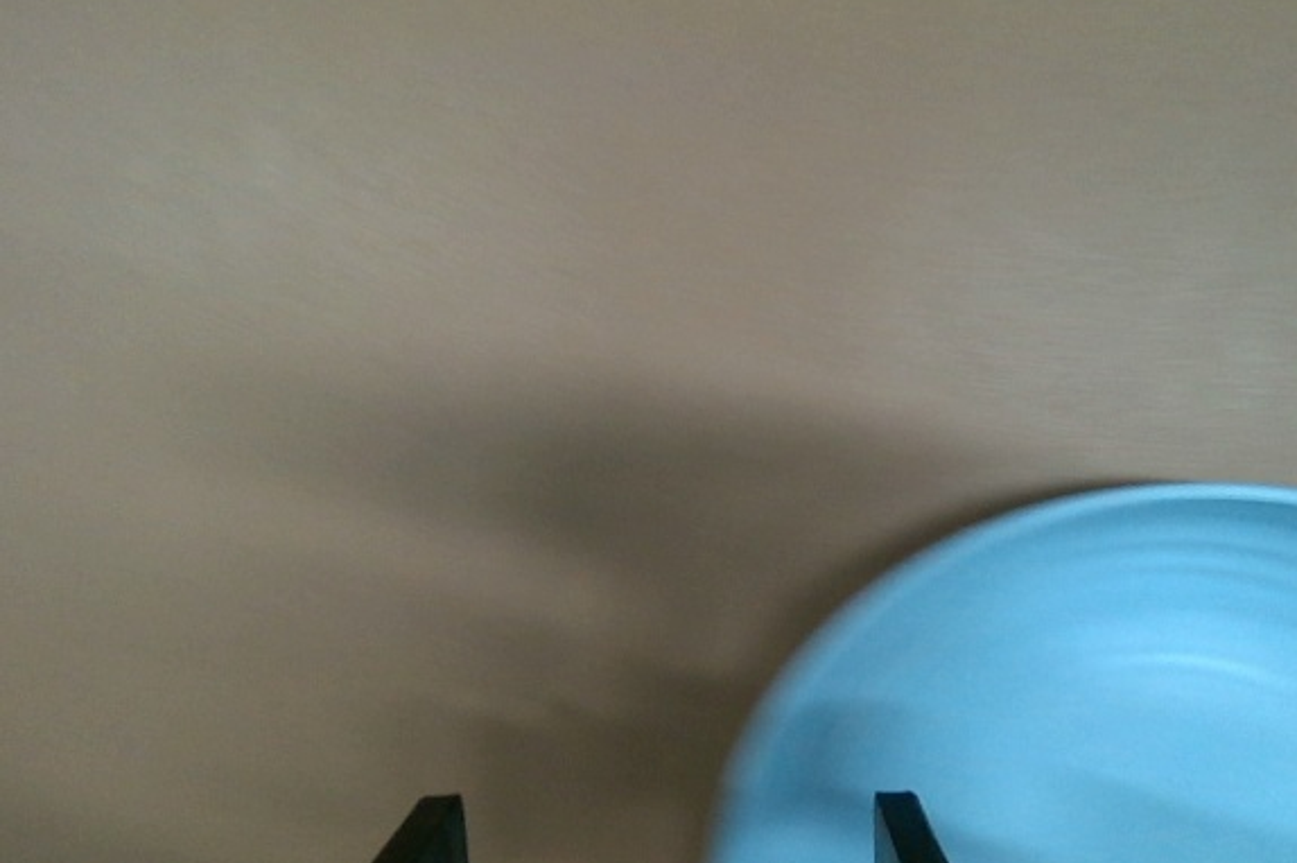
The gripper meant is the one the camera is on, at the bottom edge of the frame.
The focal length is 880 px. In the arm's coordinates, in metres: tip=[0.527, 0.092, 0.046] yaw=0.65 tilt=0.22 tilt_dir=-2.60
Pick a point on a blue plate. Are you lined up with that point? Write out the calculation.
Blue plate: pixel (1176, 724)
Going straight down, the gripper lands at: (724, 730)
Offset right in the image ≈ 0.099 m
Offset up in the image ≈ 0.009 m
Image right, in the arm's axes = (cos(yaw), sin(yaw)) = (cos(0.65), sin(0.65)) = (0.796, 0.605)
Image up, in the arm's axes = (-sin(yaw), cos(yaw)) = (-0.605, 0.796)
Move = offset right × image right + offset up × image up = 0.099 × (0.796, 0.605) + 0.009 × (-0.605, 0.796) = (0.073, 0.067) m
New position = tip + move = (0.527, 0.092) + (0.073, 0.067) = (0.600, 0.159) m
Length of the move = √(0.073² + 0.067²) = 0.099 m
Lined up (within 0.02 m)? 0.099 ≥ 0.02, so no
